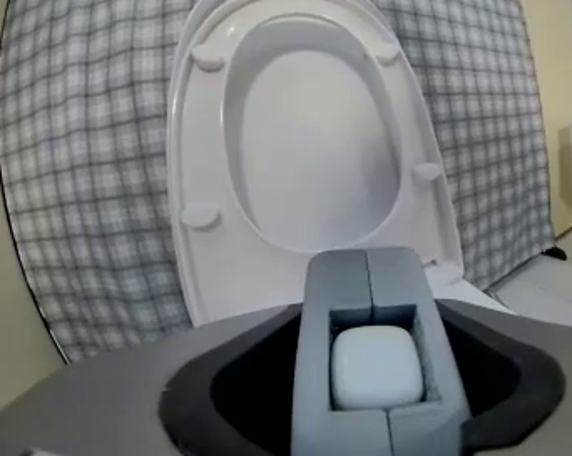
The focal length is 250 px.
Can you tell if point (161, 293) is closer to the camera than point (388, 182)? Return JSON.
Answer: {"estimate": false}
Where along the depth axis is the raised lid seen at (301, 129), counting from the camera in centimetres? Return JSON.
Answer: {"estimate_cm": 34}
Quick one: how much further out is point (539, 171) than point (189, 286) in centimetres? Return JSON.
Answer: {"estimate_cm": 39}
